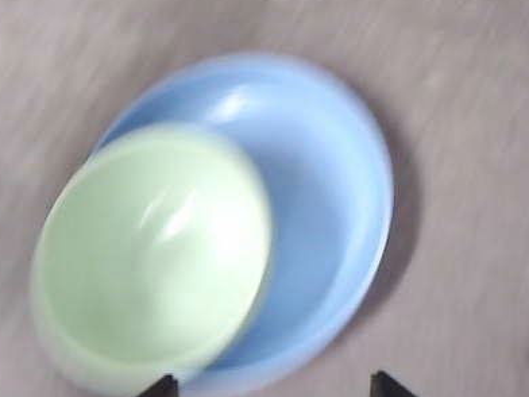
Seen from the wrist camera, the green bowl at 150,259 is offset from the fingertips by 0.073 meters left.
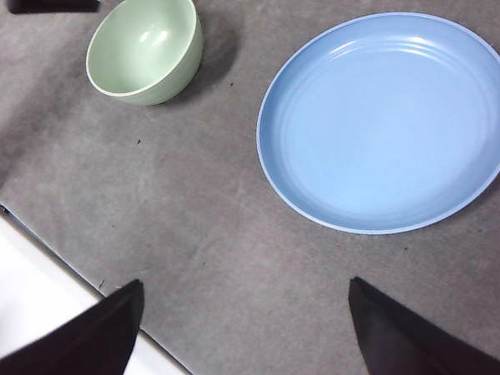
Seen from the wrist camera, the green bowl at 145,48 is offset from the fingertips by 0.125 meters left.
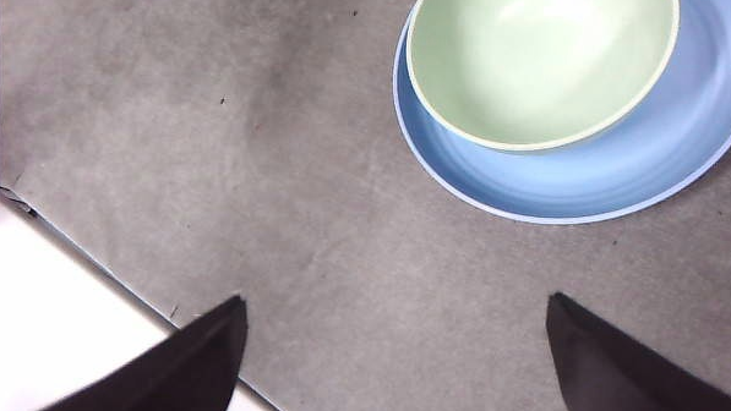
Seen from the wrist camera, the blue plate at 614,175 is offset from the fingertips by 0.119 meters right.
